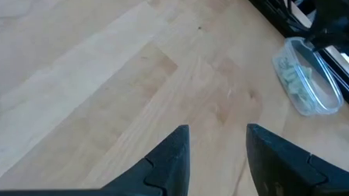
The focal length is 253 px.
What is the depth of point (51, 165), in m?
0.198
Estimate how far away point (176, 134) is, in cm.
9.6
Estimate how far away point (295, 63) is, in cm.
43.0
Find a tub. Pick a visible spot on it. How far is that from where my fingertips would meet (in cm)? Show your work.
Where the fingertips would meet: at (216, 132), depth ≈ 11.0 cm
Tub: at (307, 85), depth ≈ 41.1 cm
Ahead = object depth − fingertip depth = 41.1 − 11.0 = 30.1 cm
Right of the fingertips ≈ 17.8 cm
Down from the fingertips ≈ -2.3 cm
Total distance = √(ahead² + right² + down²) = √(30.1² + 17.8² + (-2.3)²) = 35.0 cm
